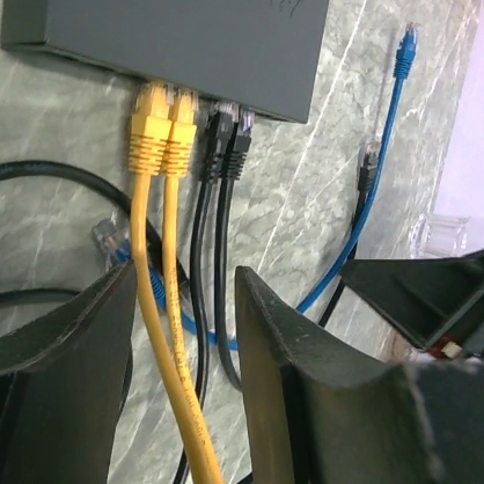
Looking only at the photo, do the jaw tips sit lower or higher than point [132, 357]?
Higher.
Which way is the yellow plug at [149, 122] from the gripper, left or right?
Left.
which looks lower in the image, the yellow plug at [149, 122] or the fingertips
The fingertips.
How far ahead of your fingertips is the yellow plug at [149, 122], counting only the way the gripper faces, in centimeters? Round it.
5 centimeters.
